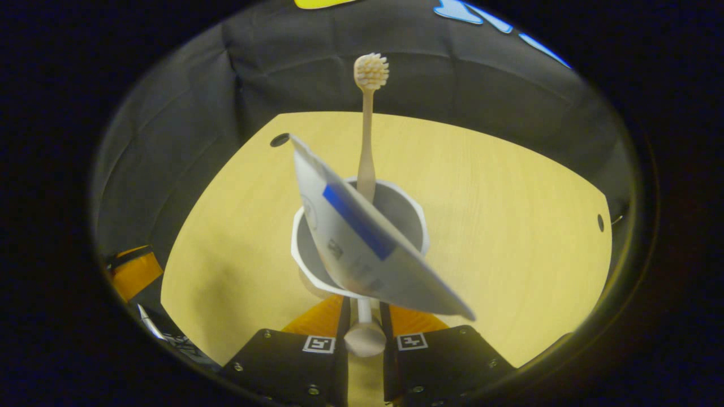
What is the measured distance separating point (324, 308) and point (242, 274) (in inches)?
7.25

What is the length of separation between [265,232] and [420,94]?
0.493 m

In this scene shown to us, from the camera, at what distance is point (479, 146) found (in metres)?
0.258

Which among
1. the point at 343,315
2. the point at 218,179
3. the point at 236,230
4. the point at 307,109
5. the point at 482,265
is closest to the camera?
the point at 343,315

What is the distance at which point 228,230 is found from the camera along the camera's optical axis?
0.262 metres

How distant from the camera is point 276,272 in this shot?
0.701ft

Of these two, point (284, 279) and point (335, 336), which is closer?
point (335, 336)

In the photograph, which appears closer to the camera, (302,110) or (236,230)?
(236,230)

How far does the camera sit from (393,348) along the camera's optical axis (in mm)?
66

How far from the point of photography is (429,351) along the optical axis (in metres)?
0.057

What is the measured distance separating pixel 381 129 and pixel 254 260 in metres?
0.343

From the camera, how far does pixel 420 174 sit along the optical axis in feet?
0.809

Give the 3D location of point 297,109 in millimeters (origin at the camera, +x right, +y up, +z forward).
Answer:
(-218, 466, 545)

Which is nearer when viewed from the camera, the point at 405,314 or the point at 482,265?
the point at 405,314

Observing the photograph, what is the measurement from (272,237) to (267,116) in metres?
0.696

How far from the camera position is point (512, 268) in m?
0.159

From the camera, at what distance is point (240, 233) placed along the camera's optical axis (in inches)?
10.01

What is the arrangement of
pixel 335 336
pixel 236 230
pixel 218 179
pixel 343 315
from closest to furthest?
pixel 335 336 < pixel 343 315 < pixel 236 230 < pixel 218 179

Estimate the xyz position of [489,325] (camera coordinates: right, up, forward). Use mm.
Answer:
(147, -131, 133)

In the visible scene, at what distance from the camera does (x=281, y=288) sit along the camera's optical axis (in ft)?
0.662

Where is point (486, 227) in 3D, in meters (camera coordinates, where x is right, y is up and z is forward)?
(0.161, -0.009, 0.191)

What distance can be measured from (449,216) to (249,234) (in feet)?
0.918

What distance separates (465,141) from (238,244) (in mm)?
432
